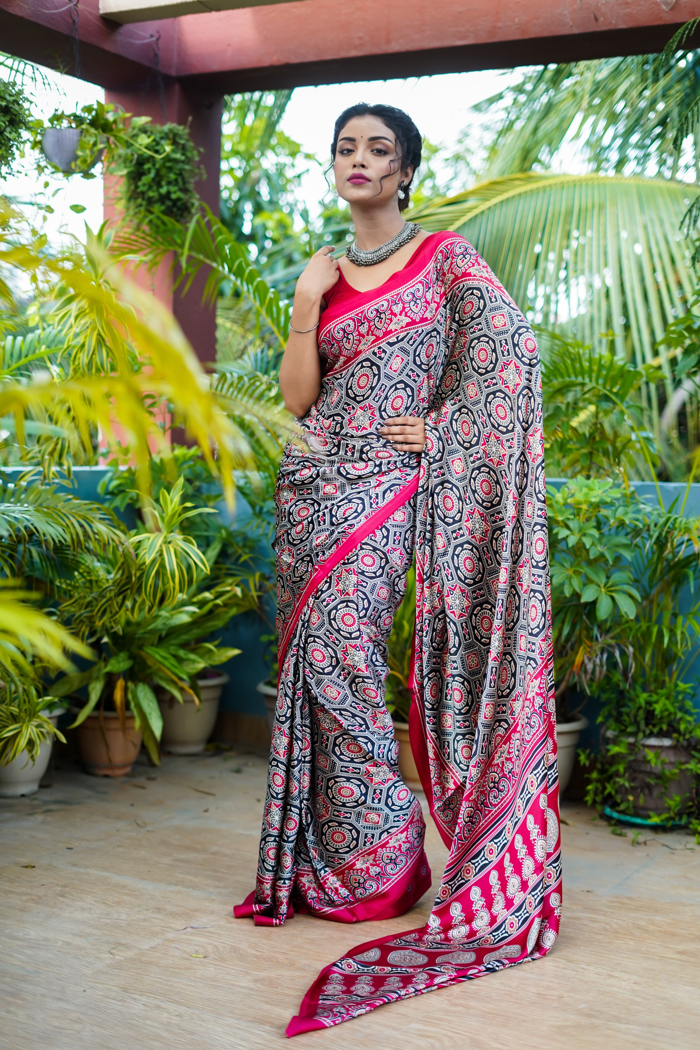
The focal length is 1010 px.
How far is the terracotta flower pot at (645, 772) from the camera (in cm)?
292.2
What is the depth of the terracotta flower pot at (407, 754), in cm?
330.7
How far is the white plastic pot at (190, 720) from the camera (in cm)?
368.4
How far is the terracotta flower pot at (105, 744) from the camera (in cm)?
335.5
